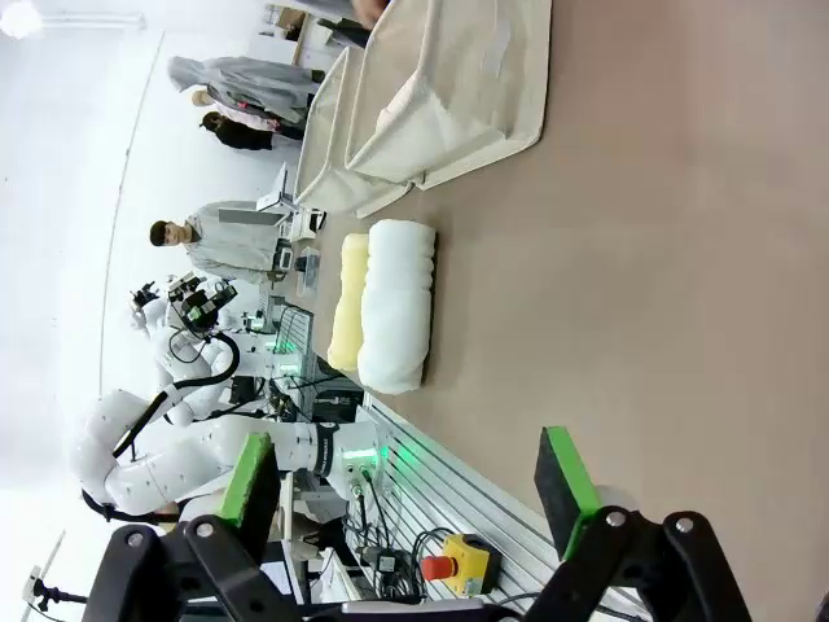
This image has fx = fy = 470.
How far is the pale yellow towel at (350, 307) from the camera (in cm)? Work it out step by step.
Physical size ≈ 20.6 cm
Edges: (342, 369), (360, 234)
Size in pixels = √((360 − 342)² + (369 − 234)²) = 136 px
Depth = focal length × physical size / size in pixels = 470 × 20.6 / 136 = 71.2 cm
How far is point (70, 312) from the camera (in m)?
4.09
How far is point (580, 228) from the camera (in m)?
0.35
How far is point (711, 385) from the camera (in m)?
0.24
